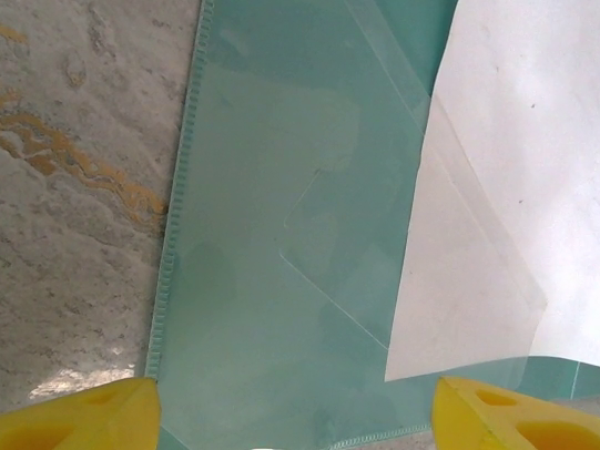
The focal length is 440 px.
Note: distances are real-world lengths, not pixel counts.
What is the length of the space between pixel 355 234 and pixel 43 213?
9.3 centimetres

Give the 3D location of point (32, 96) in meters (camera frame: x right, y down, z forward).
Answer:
(-0.058, -0.028, 0.093)

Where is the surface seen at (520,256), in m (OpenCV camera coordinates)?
(0.105, 0.015, 0.208)

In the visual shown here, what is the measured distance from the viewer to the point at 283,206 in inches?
5.18

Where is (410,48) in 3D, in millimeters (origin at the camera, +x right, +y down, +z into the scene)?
(38, -60, 150)

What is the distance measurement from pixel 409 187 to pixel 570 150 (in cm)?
11.2

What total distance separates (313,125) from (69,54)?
0.07 m

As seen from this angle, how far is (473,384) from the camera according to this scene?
0.08 m

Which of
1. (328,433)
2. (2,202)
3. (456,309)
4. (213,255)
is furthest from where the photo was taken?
(456,309)

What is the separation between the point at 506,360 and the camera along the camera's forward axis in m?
0.22

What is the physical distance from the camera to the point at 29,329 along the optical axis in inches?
3.91

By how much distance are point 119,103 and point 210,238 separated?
41 mm

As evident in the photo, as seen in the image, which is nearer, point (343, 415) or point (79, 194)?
point (79, 194)

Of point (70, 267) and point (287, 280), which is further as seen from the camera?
point (287, 280)

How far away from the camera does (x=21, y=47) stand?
0.09 m

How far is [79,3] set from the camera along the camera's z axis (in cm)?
9.6

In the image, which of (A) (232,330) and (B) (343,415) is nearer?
(A) (232,330)

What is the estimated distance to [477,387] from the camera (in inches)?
3.26

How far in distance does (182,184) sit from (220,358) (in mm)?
53

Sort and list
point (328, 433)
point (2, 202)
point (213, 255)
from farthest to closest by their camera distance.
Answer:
1. point (328, 433)
2. point (213, 255)
3. point (2, 202)

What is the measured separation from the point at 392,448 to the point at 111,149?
0.16m

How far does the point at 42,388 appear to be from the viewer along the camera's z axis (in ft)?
0.34

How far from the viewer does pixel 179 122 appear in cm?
11.2
